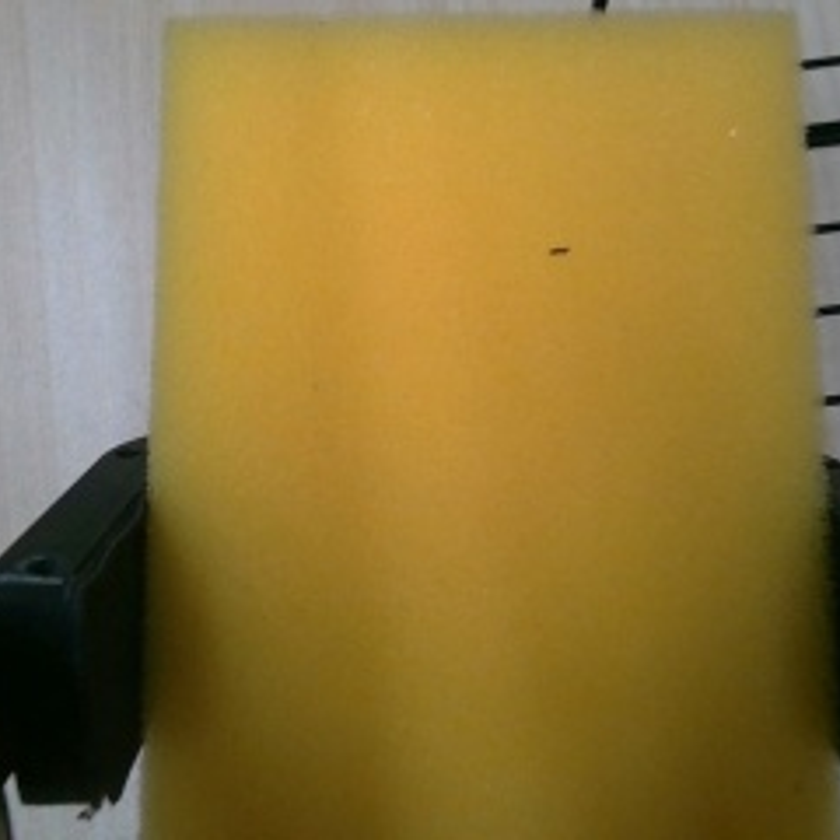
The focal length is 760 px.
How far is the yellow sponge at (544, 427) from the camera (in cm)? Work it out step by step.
Physical size ≈ 6.6 cm
Opposite edges: (152, 427), (817, 427)
Apparent size = 817 - 152 = 665 px
Distance = focal length · physical size / apparent size = 760 · 6.6 / 665 = 7.5 cm
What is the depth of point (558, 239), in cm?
7.4
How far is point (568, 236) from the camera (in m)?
0.07
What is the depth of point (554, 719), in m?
0.07
